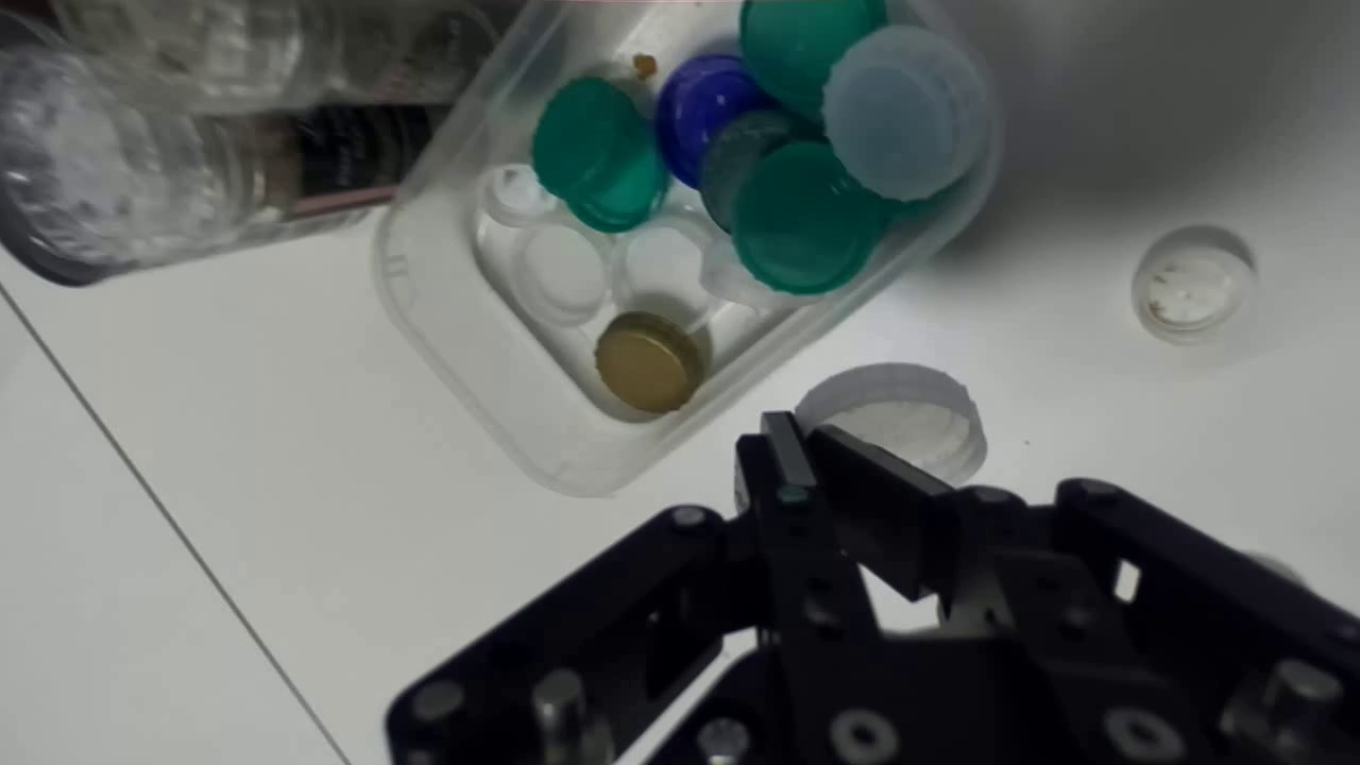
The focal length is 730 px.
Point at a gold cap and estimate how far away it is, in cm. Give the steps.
Position in the image: (649, 362)
Opposite edges: (604, 334), (693, 391)
Apparent span = √((693 − 604)² + (391 − 334)²) = 106 px
Real span ≈ 3.7 cm
Depth = focal length × real span / apparent span = 730 × 3.7 / 106 = 25.5 cm
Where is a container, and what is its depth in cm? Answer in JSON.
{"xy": [209, 56], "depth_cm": 14.4}
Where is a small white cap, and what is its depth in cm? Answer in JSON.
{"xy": [899, 405], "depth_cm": 16.6}
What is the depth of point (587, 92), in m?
0.231
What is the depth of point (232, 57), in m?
0.144
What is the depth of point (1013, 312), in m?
0.222
